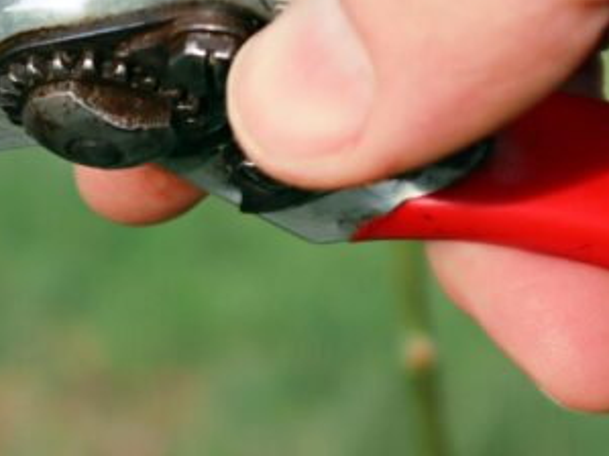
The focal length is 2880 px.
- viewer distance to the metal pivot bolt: 28.3 cm
